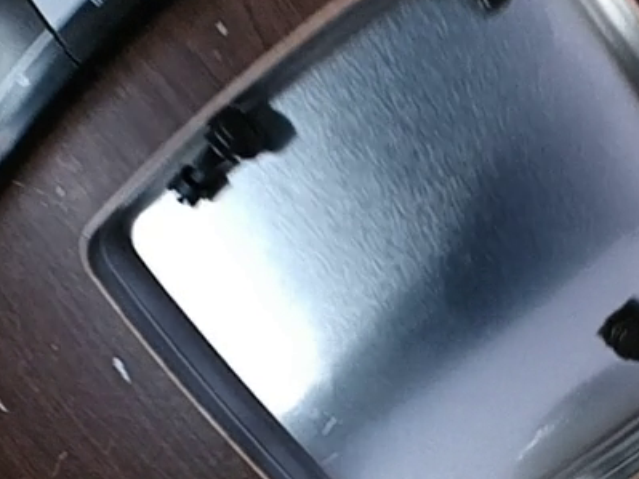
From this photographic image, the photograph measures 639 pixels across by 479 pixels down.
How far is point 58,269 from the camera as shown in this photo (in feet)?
0.56

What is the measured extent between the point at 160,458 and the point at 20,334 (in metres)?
0.07

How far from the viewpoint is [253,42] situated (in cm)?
14.9

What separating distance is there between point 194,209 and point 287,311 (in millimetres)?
41

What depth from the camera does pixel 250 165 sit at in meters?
0.15

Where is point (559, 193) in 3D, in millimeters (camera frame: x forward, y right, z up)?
(144, 68, 14)

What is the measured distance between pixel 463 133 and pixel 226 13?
2.99 inches

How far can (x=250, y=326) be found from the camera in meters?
0.16

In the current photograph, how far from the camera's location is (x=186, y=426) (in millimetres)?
173

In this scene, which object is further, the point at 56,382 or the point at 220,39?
the point at 56,382

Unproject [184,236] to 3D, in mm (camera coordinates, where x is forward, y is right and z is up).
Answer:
(160, -40, 1)

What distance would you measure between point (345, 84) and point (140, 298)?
86 millimetres

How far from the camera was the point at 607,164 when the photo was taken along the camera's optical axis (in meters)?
0.14

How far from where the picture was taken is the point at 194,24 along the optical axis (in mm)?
150

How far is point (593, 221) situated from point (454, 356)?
0.06 metres

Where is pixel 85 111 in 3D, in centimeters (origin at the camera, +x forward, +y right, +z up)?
(15.9, -7.4, 4.1)

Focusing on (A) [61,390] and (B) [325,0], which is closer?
(B) [325,0]

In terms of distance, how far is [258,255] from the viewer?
0.16m

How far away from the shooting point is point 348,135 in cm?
14.9

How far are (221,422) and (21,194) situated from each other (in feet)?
0.33

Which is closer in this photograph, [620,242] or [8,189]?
[620,242]
